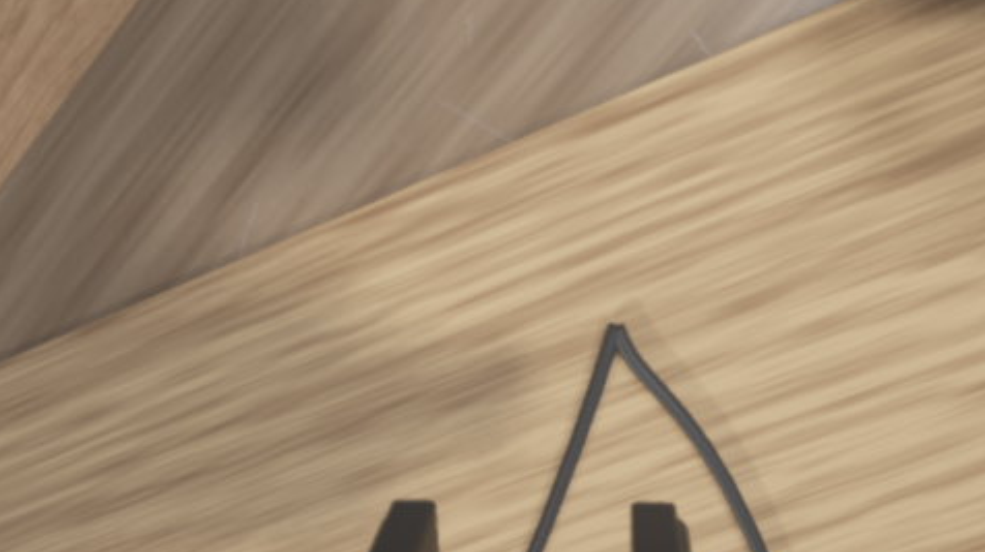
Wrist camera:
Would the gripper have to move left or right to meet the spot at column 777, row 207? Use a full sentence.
Relative to my fingers, the spot at column 777, row 207 is on my right.
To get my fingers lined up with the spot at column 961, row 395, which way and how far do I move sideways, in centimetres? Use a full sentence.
The off-center distance of the spot at column 961, row 395 from the gripper centerline is 7.9 cm right.
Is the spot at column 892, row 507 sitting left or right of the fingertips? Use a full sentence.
In this image, the spot at column 892, row 507 sits on the gripper's right.
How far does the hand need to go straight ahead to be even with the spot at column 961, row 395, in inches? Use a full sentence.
The gripper's remaining advance to be level with the spot at column 961, row 395 is 2.2 in.
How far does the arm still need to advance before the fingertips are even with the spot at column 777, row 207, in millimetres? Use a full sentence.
The along-axis distance from the fingertips to the spot at column 777, row 207 works out to 57 mm.
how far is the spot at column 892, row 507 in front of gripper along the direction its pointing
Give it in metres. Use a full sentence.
Depth-wise, along the approach, the spot at column 892, row 507 lies in front of the fingers by 0.055 m.
